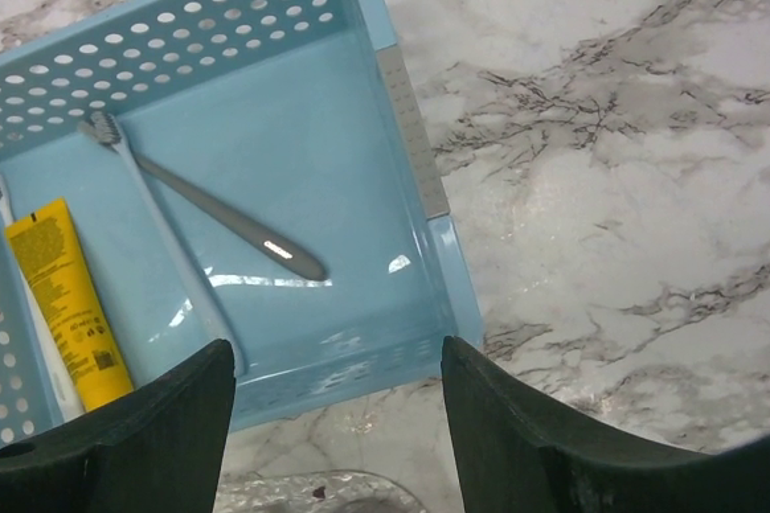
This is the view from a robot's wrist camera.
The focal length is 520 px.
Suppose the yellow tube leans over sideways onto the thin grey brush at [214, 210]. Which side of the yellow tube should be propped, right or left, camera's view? right
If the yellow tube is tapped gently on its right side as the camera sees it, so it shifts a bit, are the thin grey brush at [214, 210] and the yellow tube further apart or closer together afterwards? further apart
